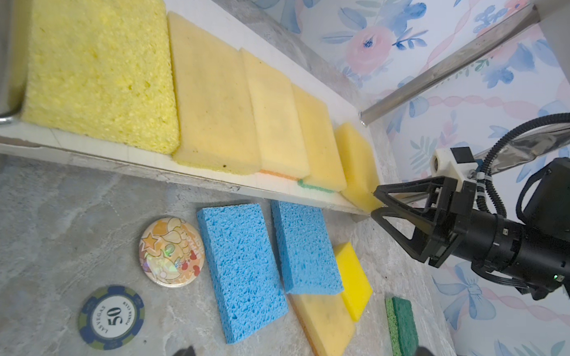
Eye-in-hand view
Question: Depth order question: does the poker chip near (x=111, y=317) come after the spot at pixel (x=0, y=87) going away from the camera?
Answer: Yep

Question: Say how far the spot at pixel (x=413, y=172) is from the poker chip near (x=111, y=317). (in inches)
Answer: ~33.2 inches

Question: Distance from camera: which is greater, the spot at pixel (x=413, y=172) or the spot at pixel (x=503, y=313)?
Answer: The spot at pixel (x=413, y=172)

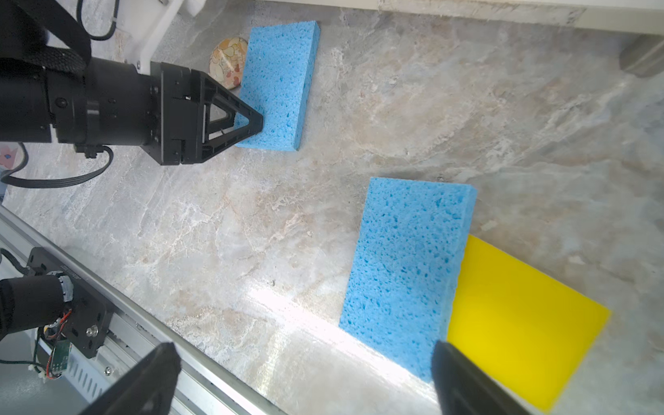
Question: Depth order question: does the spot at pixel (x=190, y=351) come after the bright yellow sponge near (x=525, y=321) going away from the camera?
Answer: Yep

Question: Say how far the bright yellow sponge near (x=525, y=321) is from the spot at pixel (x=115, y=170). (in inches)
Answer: ~18.3 inches

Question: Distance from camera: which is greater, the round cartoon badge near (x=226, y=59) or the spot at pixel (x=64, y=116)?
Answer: The round cartoon badge near (x=226, y=59)

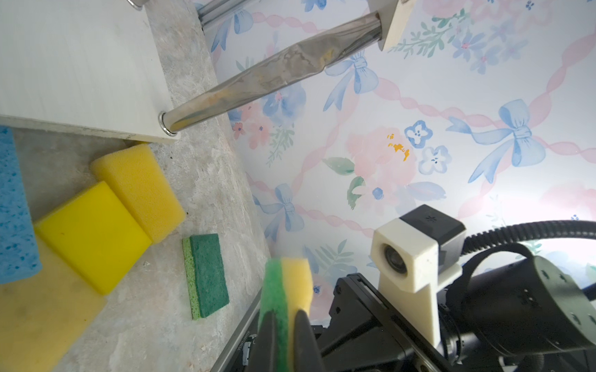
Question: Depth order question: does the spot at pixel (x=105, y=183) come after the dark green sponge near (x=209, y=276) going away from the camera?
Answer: Nope

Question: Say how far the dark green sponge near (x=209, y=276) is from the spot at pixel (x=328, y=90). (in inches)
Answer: ~20.8 inches

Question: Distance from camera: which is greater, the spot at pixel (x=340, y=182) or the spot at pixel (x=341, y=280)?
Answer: The spot at pixel (x=340, y=182)

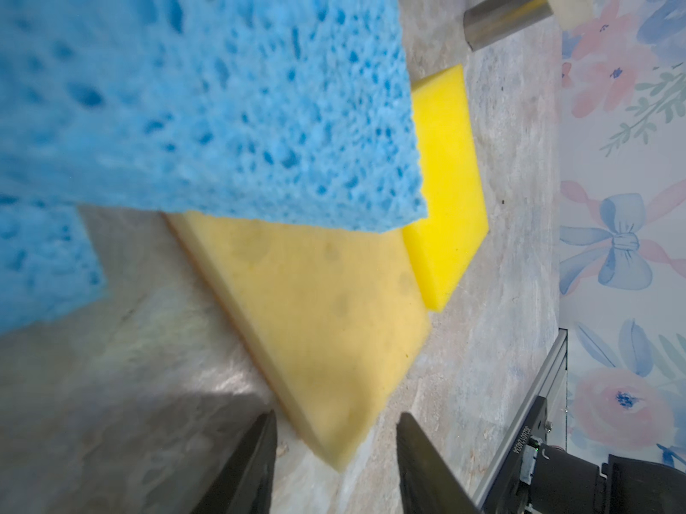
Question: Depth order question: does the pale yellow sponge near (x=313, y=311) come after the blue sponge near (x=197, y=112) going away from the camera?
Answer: Yep

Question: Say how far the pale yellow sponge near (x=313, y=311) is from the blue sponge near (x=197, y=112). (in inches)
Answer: ~2.2 inches

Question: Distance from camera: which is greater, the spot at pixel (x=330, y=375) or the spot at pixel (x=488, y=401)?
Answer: The spot at pixel (x=488, y=401)

